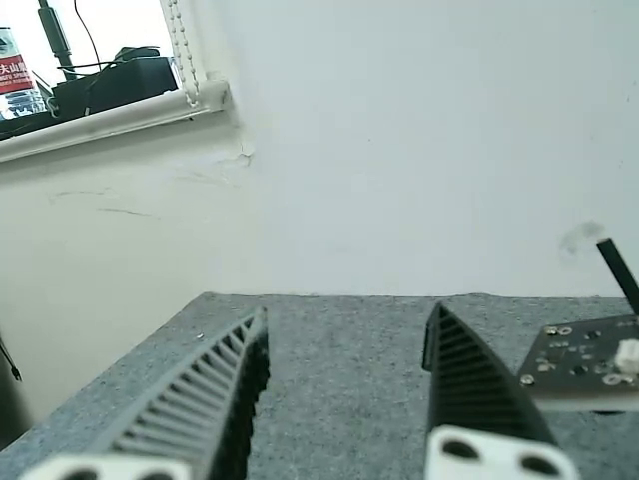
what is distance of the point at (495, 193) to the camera 16.3 inches
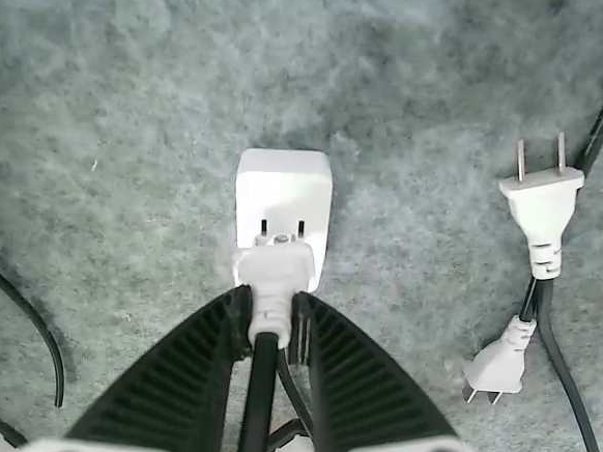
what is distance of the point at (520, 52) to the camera 5.5 inches
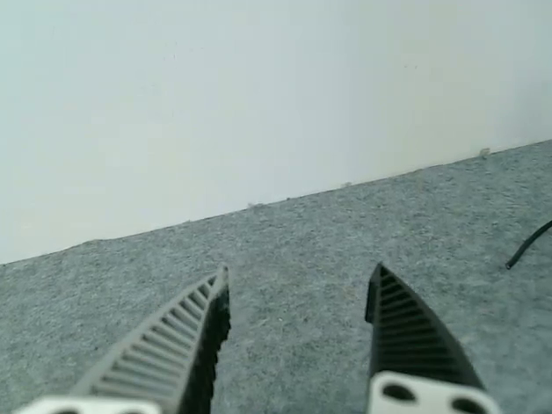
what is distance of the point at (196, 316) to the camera 3.9 inches
